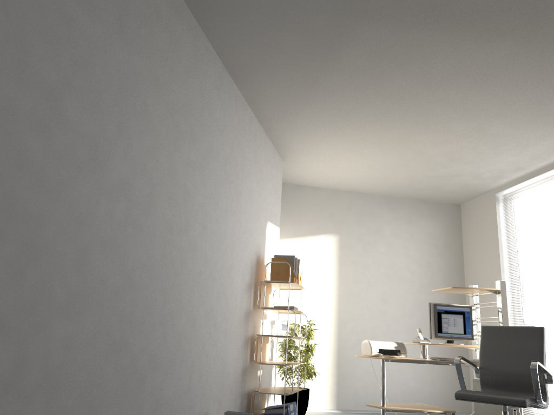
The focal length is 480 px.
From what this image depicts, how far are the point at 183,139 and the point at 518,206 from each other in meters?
4.82

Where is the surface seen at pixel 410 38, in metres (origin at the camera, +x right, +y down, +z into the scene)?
(0.97, -1.23, 3.47)

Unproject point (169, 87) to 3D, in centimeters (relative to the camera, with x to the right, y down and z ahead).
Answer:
(-67, -75, 299)

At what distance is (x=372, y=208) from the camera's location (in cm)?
698

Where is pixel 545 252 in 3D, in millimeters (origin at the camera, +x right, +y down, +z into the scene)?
(3186, 536, 5690)

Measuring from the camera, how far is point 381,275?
6754 millimetres

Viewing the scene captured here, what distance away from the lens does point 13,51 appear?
1766mm

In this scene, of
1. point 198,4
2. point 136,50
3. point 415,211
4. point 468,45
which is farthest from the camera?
point 415,211

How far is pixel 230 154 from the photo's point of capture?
407cm

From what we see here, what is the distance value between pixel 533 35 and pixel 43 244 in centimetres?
339

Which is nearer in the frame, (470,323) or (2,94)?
(2,94)

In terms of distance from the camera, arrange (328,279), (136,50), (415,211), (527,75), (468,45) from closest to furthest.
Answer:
1. (136,50)
2. (468,45)
3. (527,75)
4. (328,279)
5. (415,211)

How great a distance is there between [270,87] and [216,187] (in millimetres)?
1115

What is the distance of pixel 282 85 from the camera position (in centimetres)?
421

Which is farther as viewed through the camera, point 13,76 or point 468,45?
point 468,45

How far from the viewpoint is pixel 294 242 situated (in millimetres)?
6583

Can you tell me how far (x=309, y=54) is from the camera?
12.3 ft

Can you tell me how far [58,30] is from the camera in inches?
78.9

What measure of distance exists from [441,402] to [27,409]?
19.5 ft

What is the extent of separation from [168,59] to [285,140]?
98.0 inches

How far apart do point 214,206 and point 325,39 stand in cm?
150

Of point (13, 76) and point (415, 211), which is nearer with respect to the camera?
point (13, 76)

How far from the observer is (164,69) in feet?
9.61
